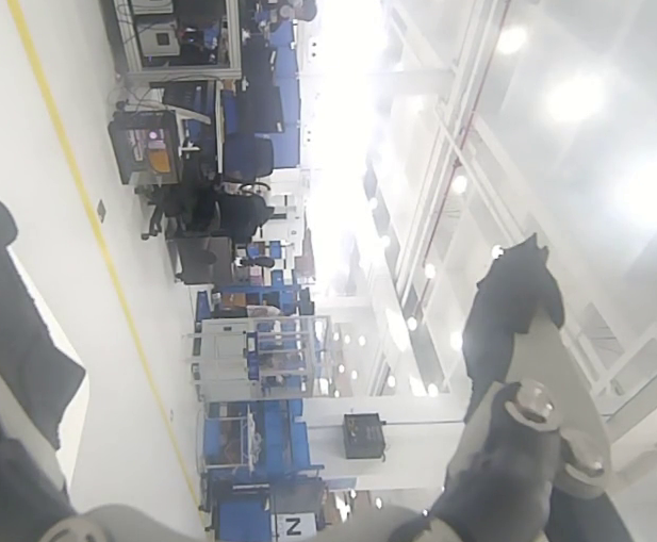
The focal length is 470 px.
Query: dist point <470, 121> to point <421, 134> (feet)? No need to be exact. Reply in plain English.
Result: Going straight from point <470, 121> to point <421, 134> covers 3ft.
Query: Tell me how far into the scene point <34, 249> sits, measured from the camera. Report lengths in feet. No need to be exact. Reply in plain English.
Result: From the viewpoint of this photo, point <34, 249> is 6ft away.
Query: Where along the depth axis is point <421, 134>, counting from the camera (feet)? No need to be exact. Reply in plain English.
Result: From the viewpoint of this photo, point <421, 134> is 27ft away.
Query: Tell me the distance between the camera and point <510, 127>. Report lengths in feet. No need to be exact. Reply in plain English.
Result: The distance from the camera to point <510, 127> comes out to 24ft.
Query: Camera-wise, point <470, 121> or point <282, 458>, which is closer? Reply in plain English.
Result: From the camera's viewpoint, the closer of point <470, 121> and point <282, 458> is point <282, 458>.
Query: Say which is more distant from the camera: point <184, 327> or point <520, 103>. Reply in plain English.
Result: Looking at point <184, 327> and point <520, 103>, the one further back is point <520, 103>.
Query: Estimate the true distance between point <184, 327> and point <34, 249>. Report lengths in feet. No need to be exact. Reply in plain English.
Result: Between point <184, 327> and point <34, 249>, the distance is 13ft.
